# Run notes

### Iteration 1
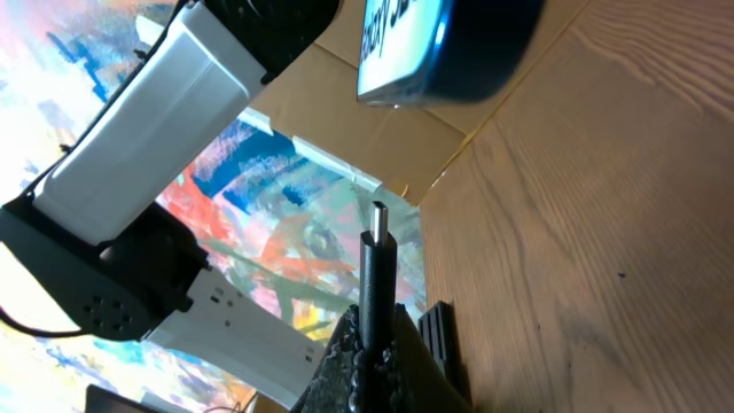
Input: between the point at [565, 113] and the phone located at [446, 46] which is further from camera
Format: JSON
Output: {"value": "point at [565, 113]"}

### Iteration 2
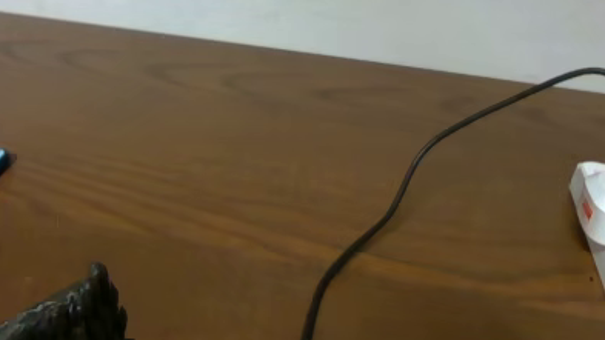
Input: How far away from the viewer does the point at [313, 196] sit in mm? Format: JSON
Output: {"value_mm": 394}
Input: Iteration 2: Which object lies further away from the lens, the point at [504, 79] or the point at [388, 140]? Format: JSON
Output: {"value": "point at [504, 79]"}
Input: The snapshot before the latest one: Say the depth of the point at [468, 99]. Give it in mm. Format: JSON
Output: {"value_mm": 36}
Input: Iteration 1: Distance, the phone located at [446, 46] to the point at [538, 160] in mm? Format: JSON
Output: {"value_mm": 577}
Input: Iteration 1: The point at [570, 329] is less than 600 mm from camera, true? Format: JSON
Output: {"value": true}
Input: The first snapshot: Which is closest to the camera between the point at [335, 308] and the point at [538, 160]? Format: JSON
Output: {"value": "point at [538, 160]"}
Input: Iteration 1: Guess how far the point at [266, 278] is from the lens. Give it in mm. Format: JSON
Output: {"value_mm": 1119}
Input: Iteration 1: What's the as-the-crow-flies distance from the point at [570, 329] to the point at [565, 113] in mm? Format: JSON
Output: {"value_mm": 325}
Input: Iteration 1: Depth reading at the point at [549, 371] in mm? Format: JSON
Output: {"value_mm": 369}
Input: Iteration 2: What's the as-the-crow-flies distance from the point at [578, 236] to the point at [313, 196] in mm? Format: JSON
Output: {"value_mm": 202}
